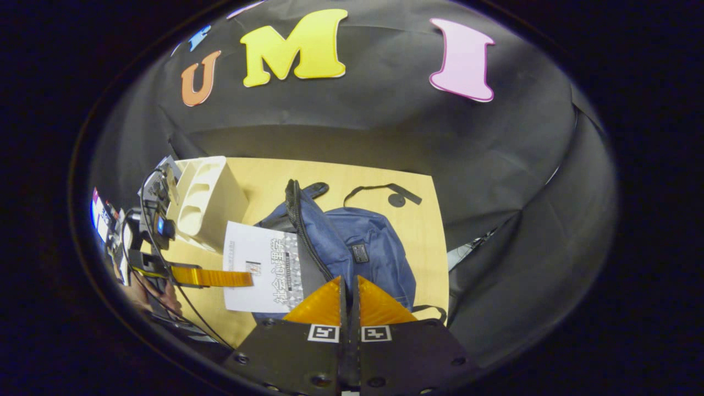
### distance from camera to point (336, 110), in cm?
It's roughly 43.0 centimetres from the lens.

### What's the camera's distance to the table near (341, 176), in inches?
Looks like 24.2 inches.

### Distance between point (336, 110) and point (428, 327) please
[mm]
Roughly 542 millimetres.

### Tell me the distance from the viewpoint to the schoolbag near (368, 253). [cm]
Approximately 38.9 centimetres.

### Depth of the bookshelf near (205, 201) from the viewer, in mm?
Close to 335 millimetres.

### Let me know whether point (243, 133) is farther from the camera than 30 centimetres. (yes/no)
yes

